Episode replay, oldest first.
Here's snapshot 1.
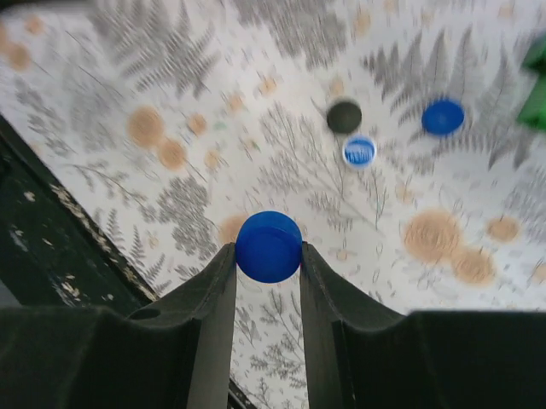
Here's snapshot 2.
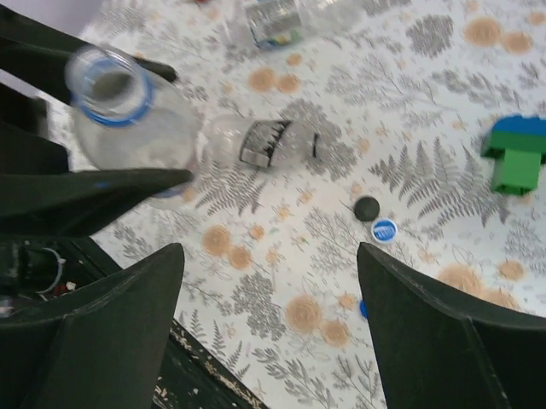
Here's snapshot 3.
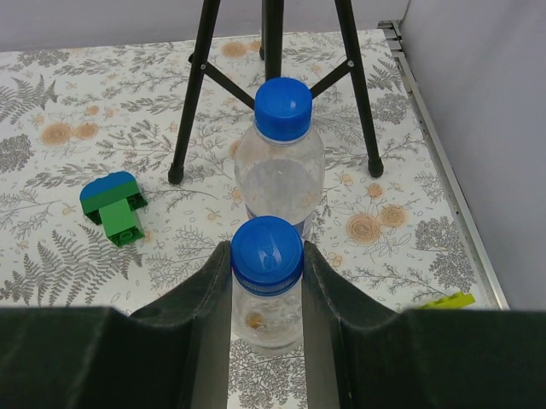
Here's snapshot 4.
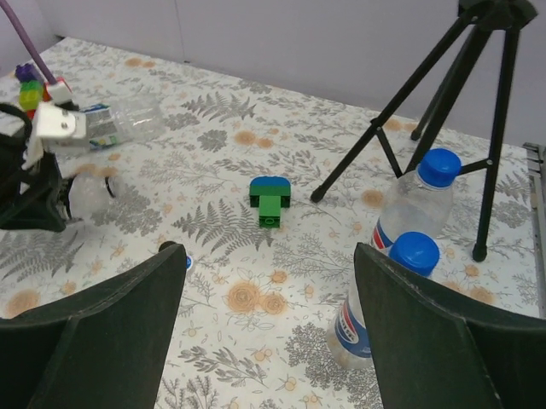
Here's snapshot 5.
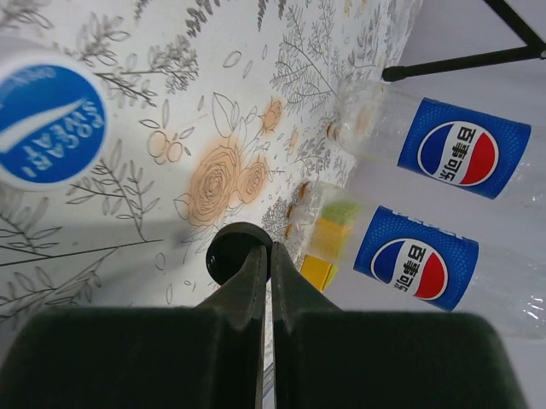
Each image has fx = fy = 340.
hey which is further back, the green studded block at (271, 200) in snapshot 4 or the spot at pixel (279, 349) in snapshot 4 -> the green studded block at (271, 200) in snapshot 4
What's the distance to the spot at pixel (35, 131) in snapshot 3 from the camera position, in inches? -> approx. 18.1 in
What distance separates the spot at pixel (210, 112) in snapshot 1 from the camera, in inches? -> approx. 12.6 in
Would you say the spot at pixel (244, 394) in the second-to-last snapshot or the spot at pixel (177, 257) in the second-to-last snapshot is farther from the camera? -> the spot at pixel (244, 394) in the second-to-last snapshot
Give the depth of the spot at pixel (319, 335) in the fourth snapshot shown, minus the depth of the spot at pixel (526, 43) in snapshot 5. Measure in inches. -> 4.0 in
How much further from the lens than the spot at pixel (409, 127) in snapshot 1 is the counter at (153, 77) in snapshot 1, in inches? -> approx. 1.9 in
